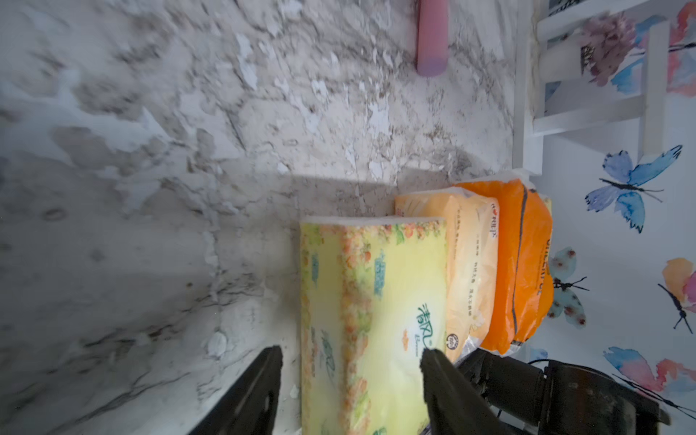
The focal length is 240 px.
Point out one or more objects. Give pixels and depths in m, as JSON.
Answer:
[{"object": "yellow-green tissue pack", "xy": [376, 320], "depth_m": 0.117}]

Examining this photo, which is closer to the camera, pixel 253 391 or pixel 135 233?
pixel 253 391

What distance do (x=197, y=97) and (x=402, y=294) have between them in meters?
0.130

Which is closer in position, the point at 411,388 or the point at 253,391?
the point at 253,391

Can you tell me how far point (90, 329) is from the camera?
0.286 feet

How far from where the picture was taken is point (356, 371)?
11.1 cm

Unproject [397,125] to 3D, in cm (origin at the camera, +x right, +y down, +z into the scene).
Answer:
(3.9, -7.5, 20.3)

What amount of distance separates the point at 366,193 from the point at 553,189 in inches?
21.68

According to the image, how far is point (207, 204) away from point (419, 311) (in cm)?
12.3

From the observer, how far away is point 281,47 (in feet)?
0.431

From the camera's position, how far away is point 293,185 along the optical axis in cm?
14.0

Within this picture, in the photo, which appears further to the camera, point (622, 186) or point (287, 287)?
point (622, 186)

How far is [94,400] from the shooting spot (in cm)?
8.9

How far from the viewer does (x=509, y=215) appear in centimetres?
21.9

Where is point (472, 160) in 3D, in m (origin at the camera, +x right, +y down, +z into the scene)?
(0.154, -0.072, 0.309)

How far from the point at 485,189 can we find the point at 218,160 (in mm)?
224

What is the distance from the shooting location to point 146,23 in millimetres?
94

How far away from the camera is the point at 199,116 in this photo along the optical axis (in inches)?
4.23
